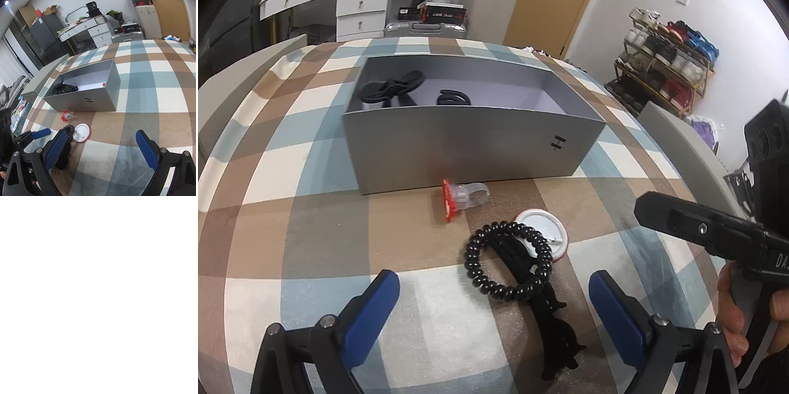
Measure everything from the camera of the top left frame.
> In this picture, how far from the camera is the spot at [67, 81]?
11.2 in, roughly.
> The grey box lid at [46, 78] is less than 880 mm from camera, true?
Yes.
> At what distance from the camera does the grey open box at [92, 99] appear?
Approximately 6.5 in.
